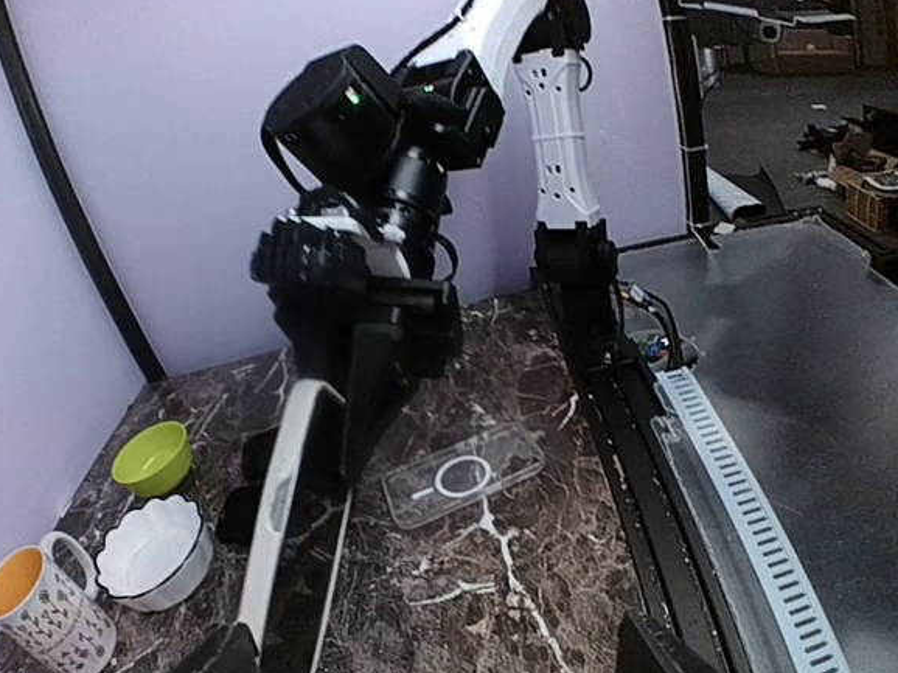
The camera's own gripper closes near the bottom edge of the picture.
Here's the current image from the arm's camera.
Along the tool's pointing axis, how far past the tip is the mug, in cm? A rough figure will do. 17 centimeters
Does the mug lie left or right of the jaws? left
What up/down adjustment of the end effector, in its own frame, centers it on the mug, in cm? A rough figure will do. down: 25 centimeters
